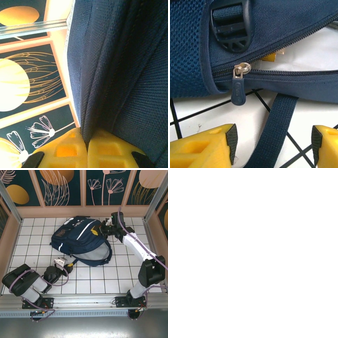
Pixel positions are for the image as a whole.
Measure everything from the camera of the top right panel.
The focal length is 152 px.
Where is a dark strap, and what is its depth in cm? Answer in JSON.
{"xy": [280, 118], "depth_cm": 16.6}
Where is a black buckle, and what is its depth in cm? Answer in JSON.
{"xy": [230, 23], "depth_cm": 12.8}
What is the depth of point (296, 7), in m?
0.132
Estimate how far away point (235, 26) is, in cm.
12.6
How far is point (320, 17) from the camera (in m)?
0.133
